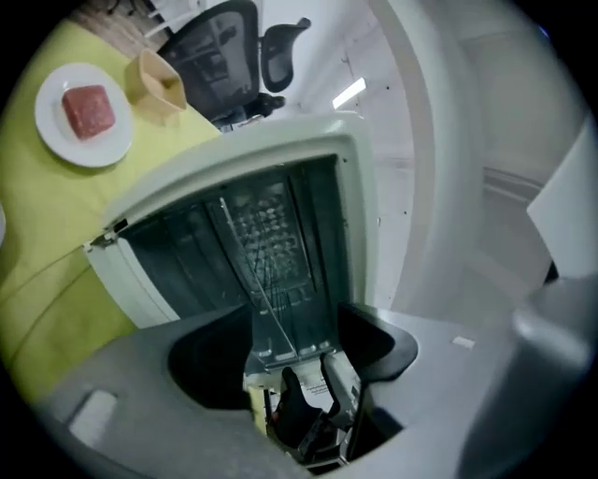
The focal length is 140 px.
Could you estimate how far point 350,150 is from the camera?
0.09 metres

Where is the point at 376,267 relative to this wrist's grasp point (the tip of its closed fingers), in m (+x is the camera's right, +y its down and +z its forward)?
(0.072, -0.024, 0.020)

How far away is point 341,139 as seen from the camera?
8.5 centimetres

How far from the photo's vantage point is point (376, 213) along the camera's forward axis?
0.11m

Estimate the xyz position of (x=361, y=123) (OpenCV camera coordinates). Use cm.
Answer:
(4.7, -8.3, 8.1)

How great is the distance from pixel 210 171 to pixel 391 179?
3352mm

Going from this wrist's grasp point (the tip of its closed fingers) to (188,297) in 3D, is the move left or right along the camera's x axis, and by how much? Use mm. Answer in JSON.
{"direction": "left", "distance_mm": 153}

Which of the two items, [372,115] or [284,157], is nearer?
[284,157]

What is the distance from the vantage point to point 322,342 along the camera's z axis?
0.24 m

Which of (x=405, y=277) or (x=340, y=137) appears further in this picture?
(x=405, y=277)

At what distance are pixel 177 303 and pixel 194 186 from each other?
0.487 feet

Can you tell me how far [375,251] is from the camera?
0.401 feet

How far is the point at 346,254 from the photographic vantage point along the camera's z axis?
5.55 inches

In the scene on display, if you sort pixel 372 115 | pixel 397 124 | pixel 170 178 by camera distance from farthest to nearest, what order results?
pixel 372 115
pixel 397 124
pixel 170 178

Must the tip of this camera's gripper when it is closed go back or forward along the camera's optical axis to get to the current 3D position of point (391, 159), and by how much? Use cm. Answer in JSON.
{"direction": "forward", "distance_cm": 218.0}

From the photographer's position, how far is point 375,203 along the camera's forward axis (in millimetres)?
105

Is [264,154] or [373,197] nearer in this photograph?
[264,154]

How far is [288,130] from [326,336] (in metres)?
0.32

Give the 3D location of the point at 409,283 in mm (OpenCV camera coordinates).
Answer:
(1355, 549, 1389)

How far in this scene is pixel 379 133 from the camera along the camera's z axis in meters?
2.23

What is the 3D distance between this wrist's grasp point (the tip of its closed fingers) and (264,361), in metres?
0.24

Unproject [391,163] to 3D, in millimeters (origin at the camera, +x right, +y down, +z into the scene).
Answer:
(1900, -1503, 2315)

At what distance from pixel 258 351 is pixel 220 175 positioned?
31.9cm

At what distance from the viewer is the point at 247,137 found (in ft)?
0.24

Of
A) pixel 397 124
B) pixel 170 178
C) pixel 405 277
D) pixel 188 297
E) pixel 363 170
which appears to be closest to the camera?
pixel 170 178

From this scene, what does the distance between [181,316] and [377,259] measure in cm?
23.4

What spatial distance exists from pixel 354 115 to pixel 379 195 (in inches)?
141.04
